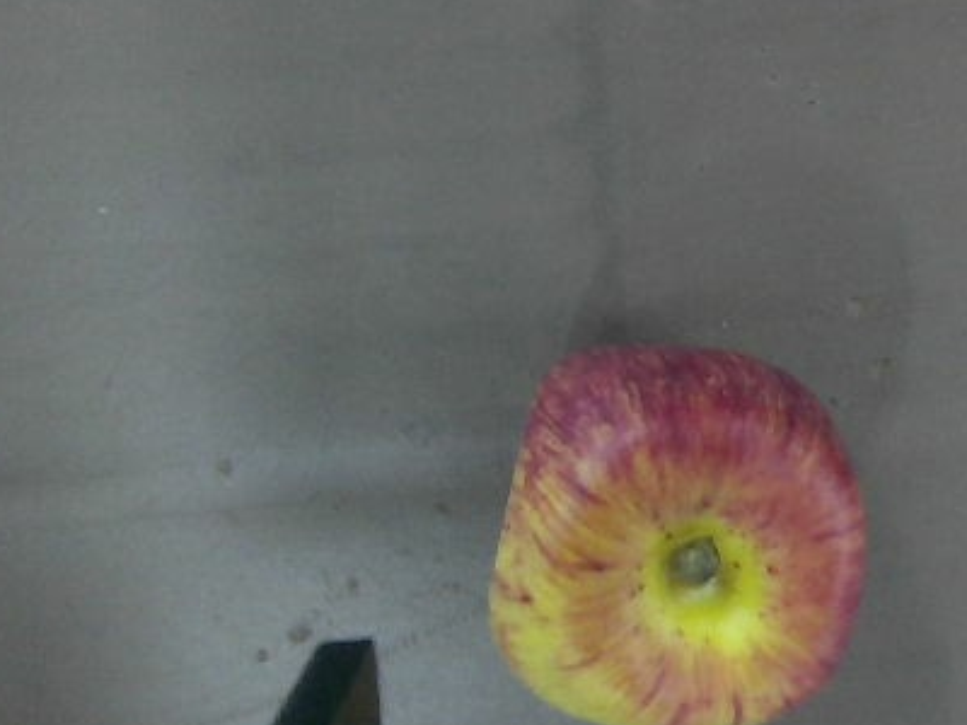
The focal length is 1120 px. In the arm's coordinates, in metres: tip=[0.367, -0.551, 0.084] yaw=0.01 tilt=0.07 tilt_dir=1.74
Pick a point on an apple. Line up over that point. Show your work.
Apple: pixel (678, 578)
Going straight down, the gripper lands at: (710, 628)
Gap right in the image ≈ -0.005 m
Gap up in the image ≈ 0.008 m
Image right, in the arm's axes = (cos(yaw), sin(yaw)) = (cos(0.01), sin(0.01)) = (1.000, 0.010)
Image up, in the arm's axes = (-sin(yaw), cos(yaw)) = (-0.010, 1.000)
Move = gap right × image right + gap up × image up = -0.005 × (1.000, 0.010) + 0.008 × (-0.010, 1.000) = (-0.005, 0.008) m
Target = tip + move = (0.367, -0.551) + (-0.005, 0.008) = (0.362, -0.543) m
Length of the move = √((-0.005)² + 0.008²) = 0.009 m
Already lined up (within 0.02 m)? 0.009 < 0.02, so yes
